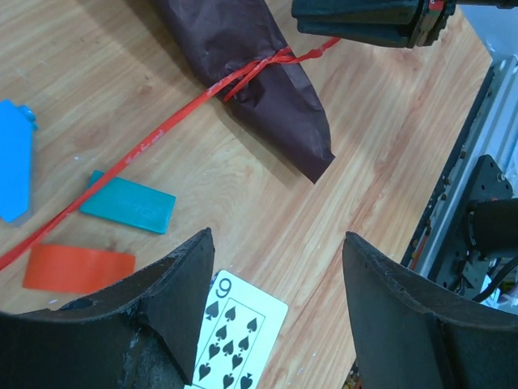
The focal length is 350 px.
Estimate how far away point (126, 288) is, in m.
0.086
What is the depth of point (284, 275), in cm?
26.9
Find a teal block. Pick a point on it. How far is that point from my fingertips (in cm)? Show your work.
Where the fingertips would meet: at (278, 238), depth ≈ 14.9 cm
Teal block: at (130, 204), depth ≈ 20.8 cm
Ahead = object depth - fingertip depth = 20.8 - 14.9 = 5.9 cm
Right of the fingertips ≈ -8.8 cm
Down from the fingertips ≈ -1.3 cm
Total distance = √(ahead² + right² + down²) = √(5.9² + (-8.8)² + (-1.3)²) = 10.7 cm
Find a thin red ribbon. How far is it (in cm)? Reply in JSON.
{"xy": [283, 57], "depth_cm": 25.5}
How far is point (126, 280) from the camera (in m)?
0.092
